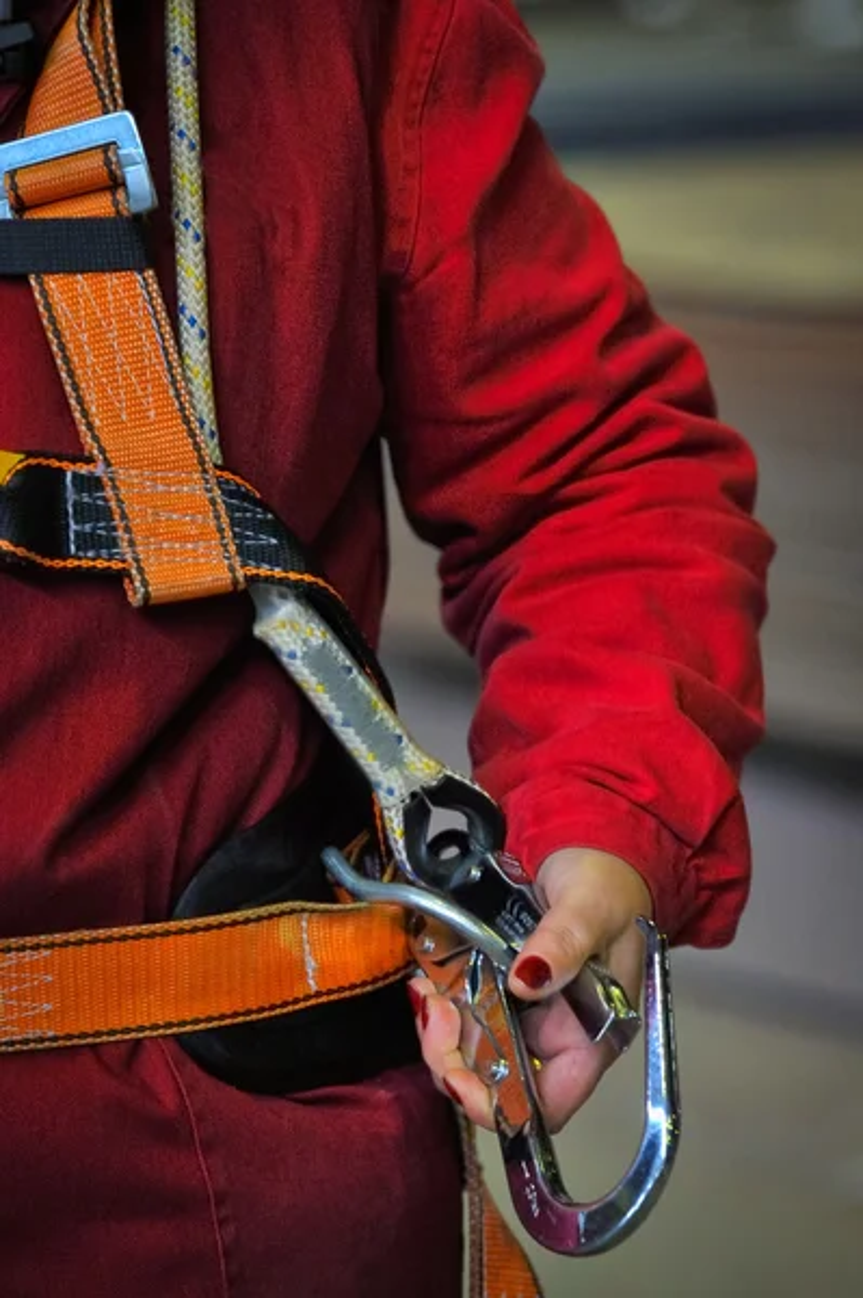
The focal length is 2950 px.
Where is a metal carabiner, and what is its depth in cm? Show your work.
Location: (511, 1065)
Edges: (334, 849), (641, 1221)
Apparent size = √((641 - 334)² + (1221 - 849)²) = 482 px
Actual size ≈ 18.5 cm
Depth = focal length · actual size / apparent size = 2950 · 18.5 / 482 = 113.2 cm
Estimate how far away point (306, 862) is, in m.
1.20
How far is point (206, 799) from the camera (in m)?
1.18
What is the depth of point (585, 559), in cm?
130.1
